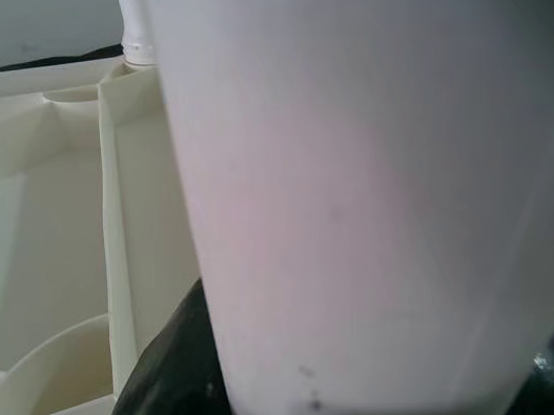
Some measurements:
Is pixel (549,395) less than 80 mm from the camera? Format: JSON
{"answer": true}
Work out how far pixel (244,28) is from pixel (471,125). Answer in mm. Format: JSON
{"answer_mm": 26}
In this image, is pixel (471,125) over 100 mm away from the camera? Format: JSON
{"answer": false}
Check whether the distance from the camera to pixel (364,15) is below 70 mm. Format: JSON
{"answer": true}
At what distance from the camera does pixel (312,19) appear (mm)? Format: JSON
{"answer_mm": 44}
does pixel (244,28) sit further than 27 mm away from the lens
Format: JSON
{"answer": true}
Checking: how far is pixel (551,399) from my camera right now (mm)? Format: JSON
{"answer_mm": 58}
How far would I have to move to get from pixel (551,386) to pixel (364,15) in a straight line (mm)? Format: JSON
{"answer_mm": 56}
